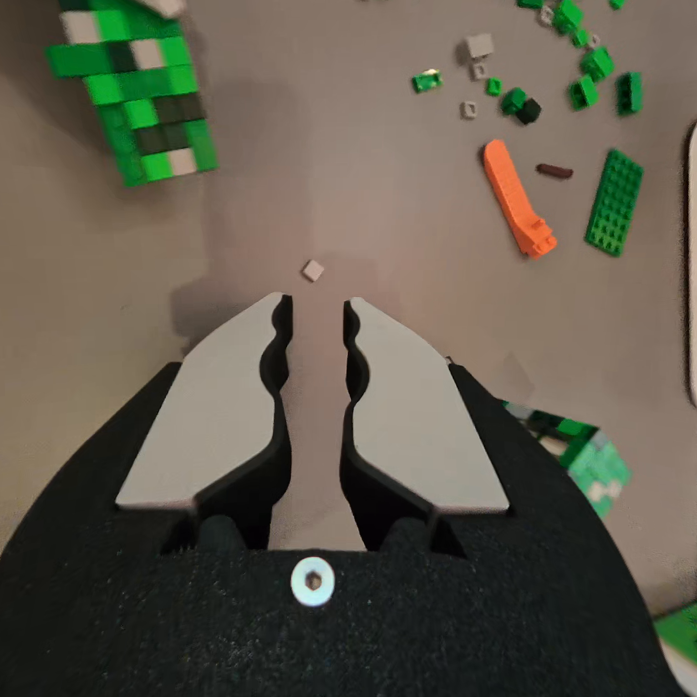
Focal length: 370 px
**Question:** Distance from the spot at (333, 465) to the spot at (544, 158)? Answer in inches.
**Answer:** A string stretched from the spot at (544, 158) to the spot at (333, 465) would measure 9 inches.

**Question:** What is the distance between the camera and the spot at (544, 158)? Answer in inches.
**Answer:** The estimated depth of the spot at (544, 158) from the camera is 9 inches.

**Question:** Estimate how far from the lens the spot at (111, 438) is. Answer in inches.
**Answer:** Judging by eye, the spot at (111, 438) is 3 inches from the camera.

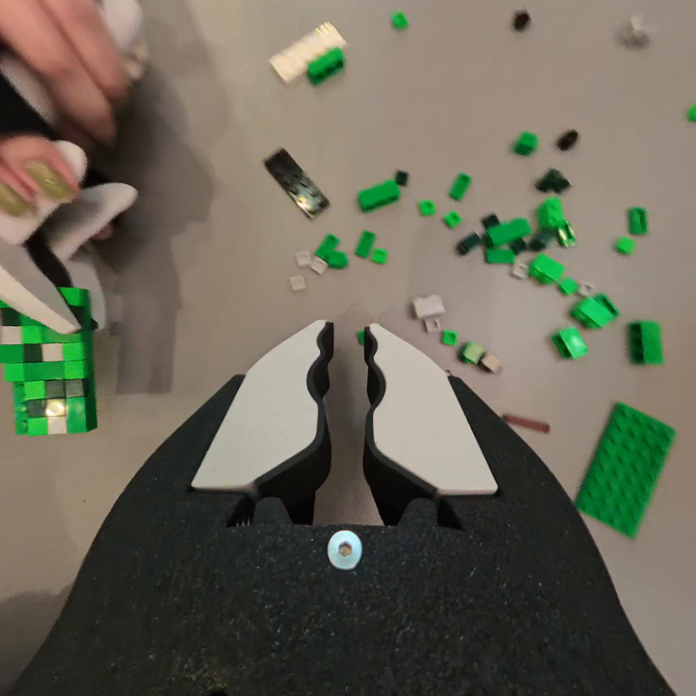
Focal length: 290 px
**Question:** Distance from the spot at (235, 303) to the spot at (607, 208)? Answer in inches.
**Answer:** A string stretched from the spot at (607, 208) to the spot at (235, 303) would measure 9 inches.

**Question:** What is the distance between the camera and the spot at (235, 303)? Answer in inches.
**Answer:** The estimated depth of the spot at (235, 303) from the camera is 7 inches.

**Question:** Estimate how far from the lens the spot at (448, 405) is. Answer in inches.
**Answer:** Judging by eye, the spot at (448, 405) is 3 inches from the camera.

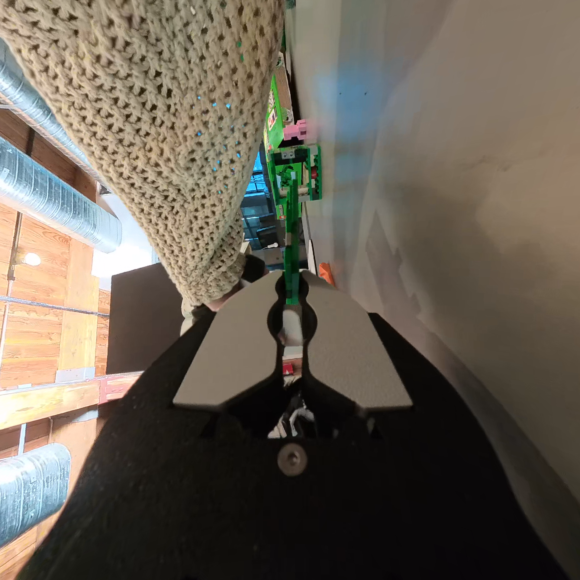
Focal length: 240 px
**Question:** Distance from the spot at (211, 320) to the spot at (481, 108)? Answer in inches.
**Answer:** A string stretched from the spot at (481, 108) to the spot at (211, 320) would measure 4 inches.

**Question:** What is the distance between the camera and the spot at (343, 437)? Answer in inches.
**Answer:** The estimated depth of the spot at (343, 437) from the camera is 2 inches.

**Question:** Estimate how far from the lens the spot at (9, 382) is. Answer in inches.
**Answer:** Judging by eye, the spot at (9, 382) is 87 inches from the camera.

